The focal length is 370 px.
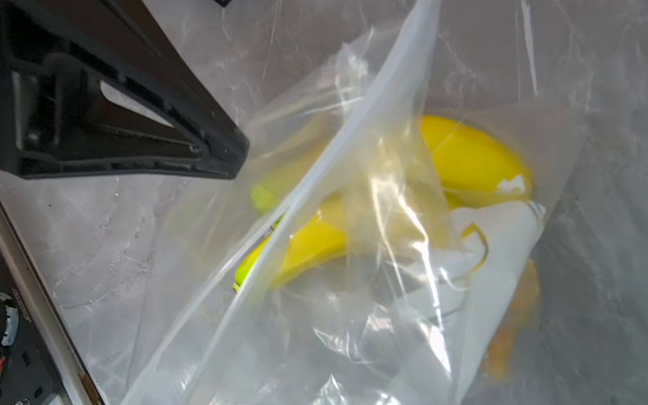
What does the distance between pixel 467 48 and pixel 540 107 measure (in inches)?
2.88

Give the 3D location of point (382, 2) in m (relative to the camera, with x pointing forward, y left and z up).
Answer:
(0.378, -0.049, 0.169)

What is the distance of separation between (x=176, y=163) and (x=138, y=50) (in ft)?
0.123

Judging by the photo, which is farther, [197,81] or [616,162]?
[616,162]

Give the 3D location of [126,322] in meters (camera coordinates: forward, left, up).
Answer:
(0.305, 0.180, -0.102)

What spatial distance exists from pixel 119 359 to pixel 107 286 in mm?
66

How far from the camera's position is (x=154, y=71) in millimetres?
108

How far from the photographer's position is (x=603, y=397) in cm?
24.5

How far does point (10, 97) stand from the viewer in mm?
96

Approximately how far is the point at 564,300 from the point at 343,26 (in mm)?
276

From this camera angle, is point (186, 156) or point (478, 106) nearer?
point (186, 156)

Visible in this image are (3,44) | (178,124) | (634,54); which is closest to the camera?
(3,44)

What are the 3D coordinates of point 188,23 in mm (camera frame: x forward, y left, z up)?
(418, 155, 186)

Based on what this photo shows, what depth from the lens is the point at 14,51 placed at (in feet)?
0.287

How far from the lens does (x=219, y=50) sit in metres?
0.396

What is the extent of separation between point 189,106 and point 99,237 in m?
0.296

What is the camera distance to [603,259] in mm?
273

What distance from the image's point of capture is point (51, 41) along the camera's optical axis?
9.2cm

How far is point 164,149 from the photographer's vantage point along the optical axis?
12.8cm

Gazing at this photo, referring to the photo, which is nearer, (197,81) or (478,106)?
(197,81)

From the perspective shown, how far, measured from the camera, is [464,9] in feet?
1.179

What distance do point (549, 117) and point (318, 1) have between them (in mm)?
226

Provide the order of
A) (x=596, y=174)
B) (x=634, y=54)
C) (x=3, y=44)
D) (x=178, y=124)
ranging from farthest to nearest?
(x=634, y=54), (x=596, y=174), (x=178, y=124), (x=3, y=44)
